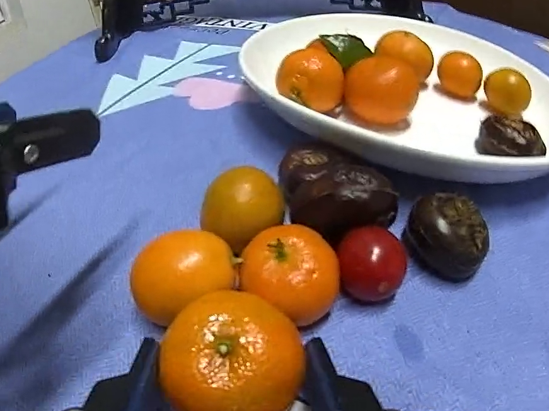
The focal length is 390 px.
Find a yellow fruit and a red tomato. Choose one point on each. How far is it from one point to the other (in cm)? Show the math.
Yellow fruit: at (242, 208), depth ≈ 15.1 cm
Red tomato: at (371, 264), depth ≈ 13.5 cm
Gap in the image plane ≈ 5.2 cm
Depth gap = 15.1 - 13.5 = 1.6 cm
Total distance = √(gap in the image plane² + depth gap²) = √(5.2² + 1.6²) = 5.4 cm
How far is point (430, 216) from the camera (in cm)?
14.5
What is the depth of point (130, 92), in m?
0.31
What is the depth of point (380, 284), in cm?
13.4
